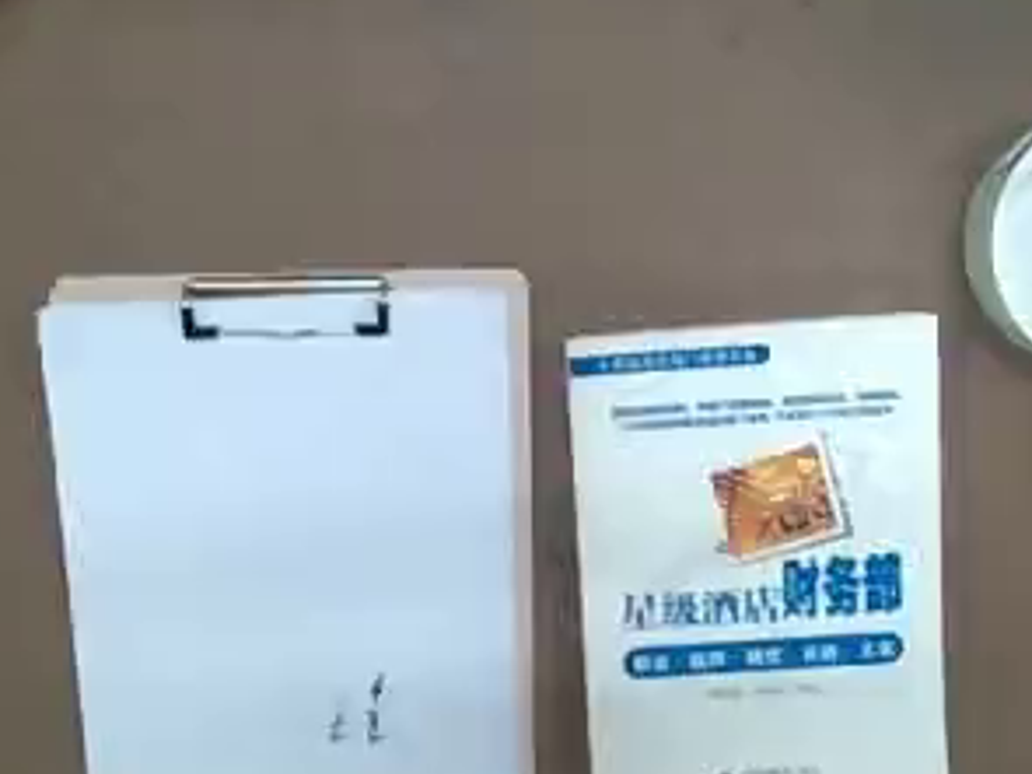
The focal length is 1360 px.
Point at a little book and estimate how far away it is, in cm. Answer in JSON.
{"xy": [764, 562], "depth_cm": 63.9}
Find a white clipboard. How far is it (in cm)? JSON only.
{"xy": [292, 586], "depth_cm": 65.3}
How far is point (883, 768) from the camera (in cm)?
66.1
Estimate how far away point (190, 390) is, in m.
0.63
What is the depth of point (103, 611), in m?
0.66
